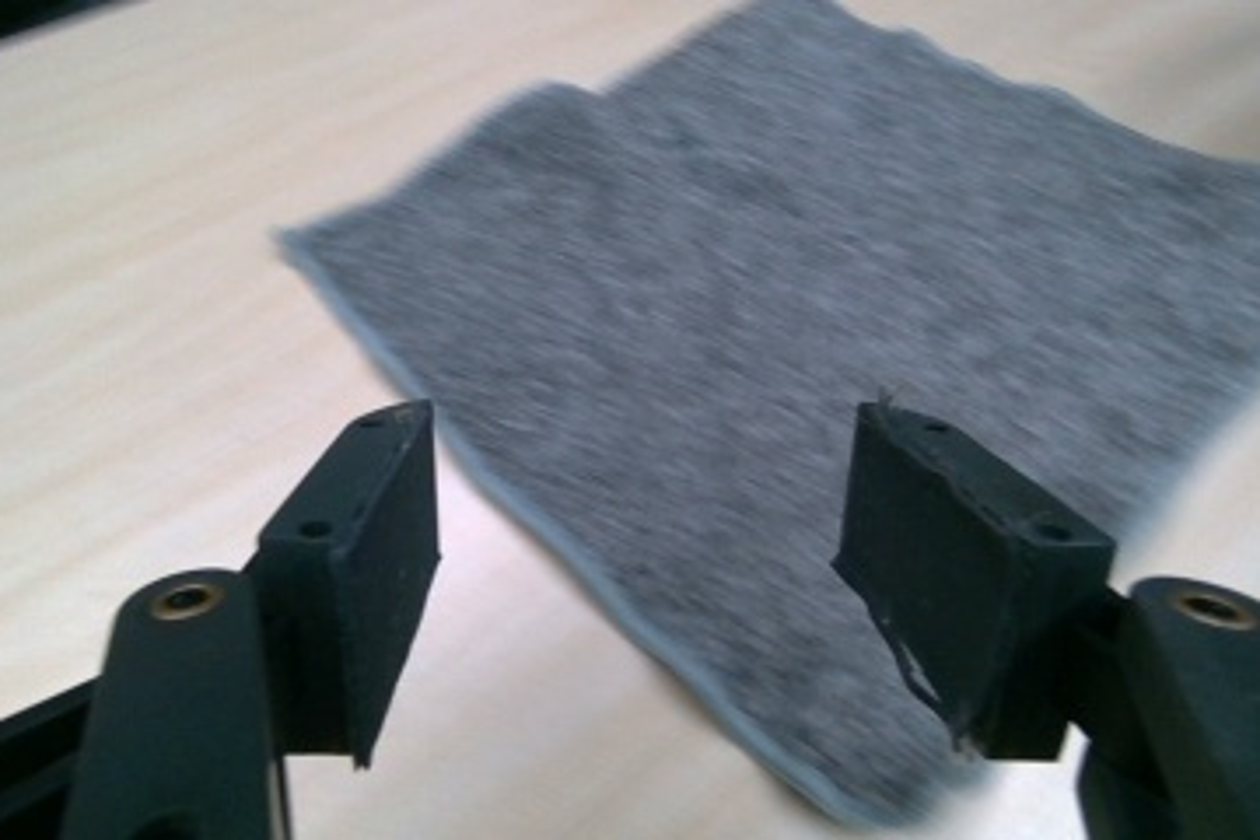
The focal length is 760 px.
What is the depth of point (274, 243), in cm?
28.8
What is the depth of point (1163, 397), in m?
0.23
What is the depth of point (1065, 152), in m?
0.30
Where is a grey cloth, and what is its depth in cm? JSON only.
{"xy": [817, 316], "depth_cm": 25.6}
